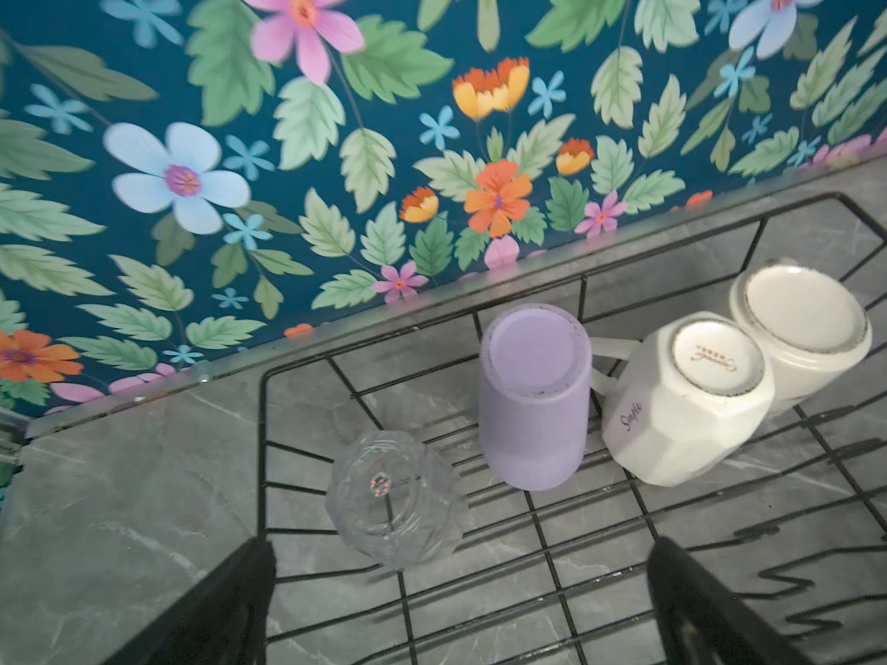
Q1. from the fingertips, is the wallpaper at (217,173) under 0.2 m away
A1. No.

Q2. How far to the left or right of where the gripper is pointing is the lilac tumbler at (538,350)?
A2. Right by 0.039 m.

Q3. By how much, and which way, is the white mug at (689,399) off to the side of the gripper?
A3. Right by 0.120 m.

Q4. How much distance separates the camera from the white mug at (689,399)?
A4. Roughly 0.204 m.

Q5. Advance the TCP 0.075 m along its approach direction: would it remain short of the lilac tumbler at (538,350)?
A5. Yes.

